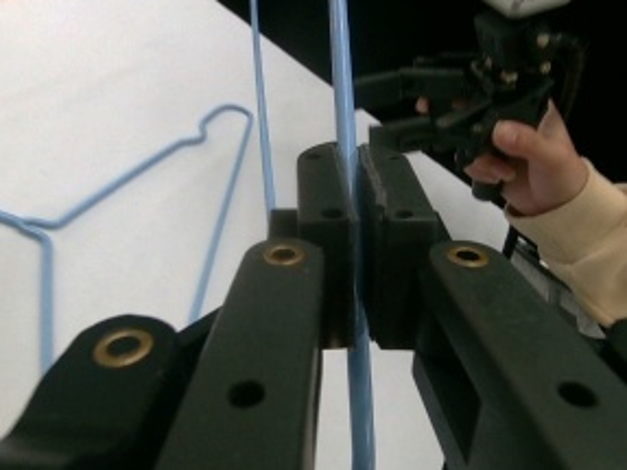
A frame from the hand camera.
The point at [523, 160] is at a depth of 345 mm.
The point at [202, 134] is at a depth of 401 mm.
The point at [42, 403] is at a depth of 54 mm.
The point at [199, 213] is at a depth of 348 mm.
The point at [158, 119] is at a depth of 389 mm.
